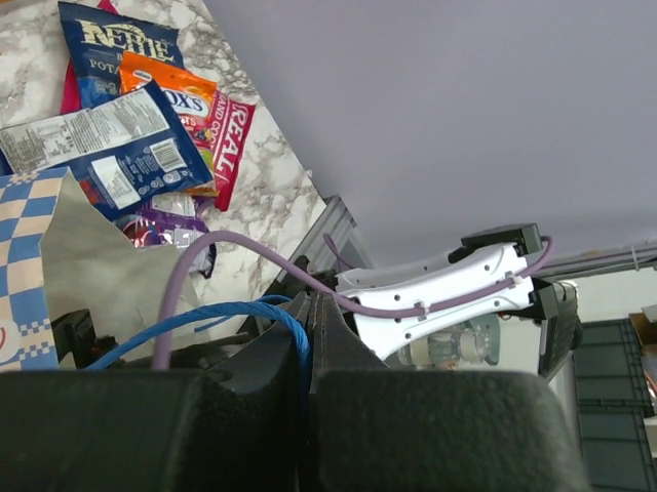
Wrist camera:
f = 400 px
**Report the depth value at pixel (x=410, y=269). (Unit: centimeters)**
51.9 cm

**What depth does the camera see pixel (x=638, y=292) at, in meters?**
2.388 m

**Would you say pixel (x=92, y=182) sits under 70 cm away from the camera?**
yes

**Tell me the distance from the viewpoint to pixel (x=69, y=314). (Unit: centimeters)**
31.4 cm

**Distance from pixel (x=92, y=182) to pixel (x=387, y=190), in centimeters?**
57.0 cm

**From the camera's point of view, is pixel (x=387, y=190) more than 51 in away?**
no

